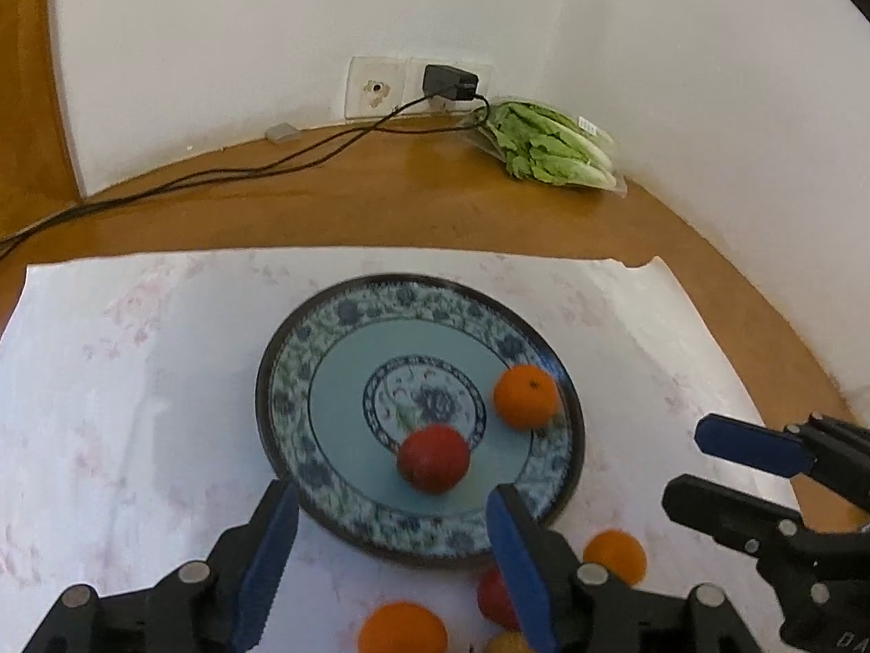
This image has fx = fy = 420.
For my lab report, what is the width of the red apple at x=432, y=460 in metres? A rough figure will do.

0.03 metres.

Between the blue patterned plate at x=382, y=357 and the red apple at x=432, y=460, what's the distance in metres? A rough figure will do.

0.08 metres.

closest to cam between the red apple at x=432, y=460 and the blue patterned plate?

The red apple.

